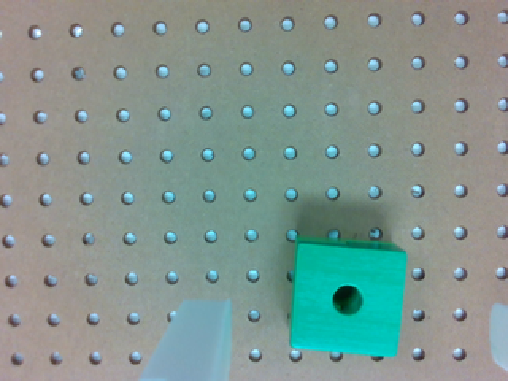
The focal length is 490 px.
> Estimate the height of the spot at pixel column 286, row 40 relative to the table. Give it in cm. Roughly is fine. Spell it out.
zero centimetres
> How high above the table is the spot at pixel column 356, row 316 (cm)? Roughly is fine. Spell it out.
three centimetres
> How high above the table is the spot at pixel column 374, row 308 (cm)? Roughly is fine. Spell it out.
three centimetres
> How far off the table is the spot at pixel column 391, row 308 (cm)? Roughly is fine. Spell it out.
three centimetres
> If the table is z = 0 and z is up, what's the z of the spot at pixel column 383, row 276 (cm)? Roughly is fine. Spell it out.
three centimetres
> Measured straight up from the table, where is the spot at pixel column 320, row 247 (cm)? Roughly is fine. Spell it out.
three centimetres
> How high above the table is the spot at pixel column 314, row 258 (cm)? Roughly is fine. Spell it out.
three centimetres
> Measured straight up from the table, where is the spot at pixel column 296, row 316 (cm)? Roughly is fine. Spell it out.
three centimetres
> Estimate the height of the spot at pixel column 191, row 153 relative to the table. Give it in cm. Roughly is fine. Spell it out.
zero centimetres
